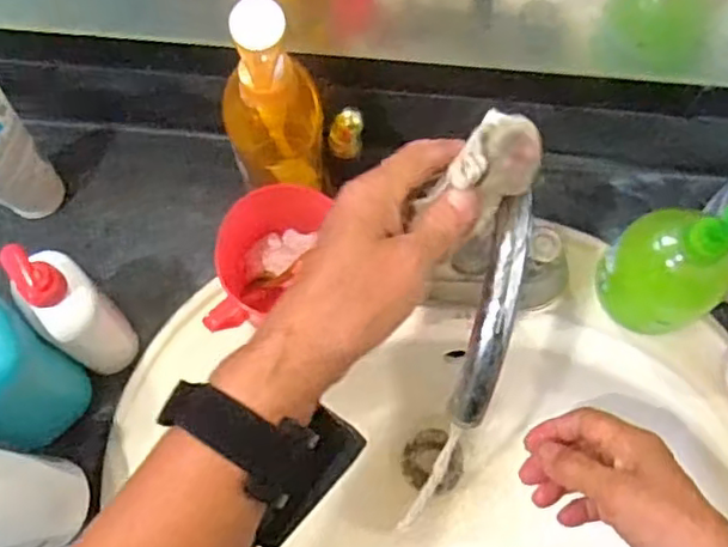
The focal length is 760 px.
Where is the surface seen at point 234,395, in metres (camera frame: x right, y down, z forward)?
(-0.055, 0.052, 0.325)

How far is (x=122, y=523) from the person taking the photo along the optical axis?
0.294 metres

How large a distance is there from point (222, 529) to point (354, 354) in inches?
3.56

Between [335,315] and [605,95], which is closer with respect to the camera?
[335,315]

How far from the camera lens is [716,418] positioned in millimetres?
610

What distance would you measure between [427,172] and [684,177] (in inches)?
15.32

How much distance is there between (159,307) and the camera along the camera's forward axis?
0.728 m

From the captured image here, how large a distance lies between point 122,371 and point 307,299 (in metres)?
0.344

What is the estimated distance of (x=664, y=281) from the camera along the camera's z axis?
554 mm

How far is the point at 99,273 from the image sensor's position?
2.283ft

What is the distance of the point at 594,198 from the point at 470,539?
33.2 cm

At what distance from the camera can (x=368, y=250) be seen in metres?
0.339

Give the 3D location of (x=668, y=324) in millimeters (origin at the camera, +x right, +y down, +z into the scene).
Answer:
(231, 39, 578)

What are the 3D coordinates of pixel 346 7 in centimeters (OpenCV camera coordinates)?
(-1.6, -22.9, 64.9)

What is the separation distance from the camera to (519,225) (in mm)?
394

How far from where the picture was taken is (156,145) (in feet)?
2.293

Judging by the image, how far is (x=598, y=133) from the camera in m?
0.661

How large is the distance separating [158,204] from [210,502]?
1.491 ft

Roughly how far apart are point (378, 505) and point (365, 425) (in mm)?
74
